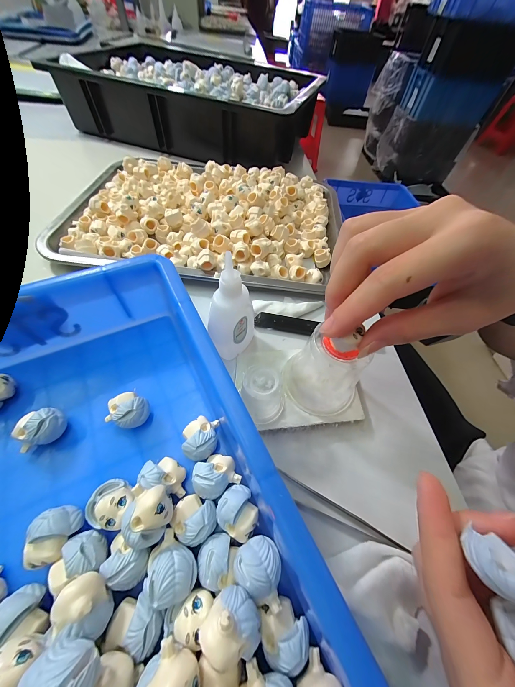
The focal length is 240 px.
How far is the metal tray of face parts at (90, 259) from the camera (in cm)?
31.6
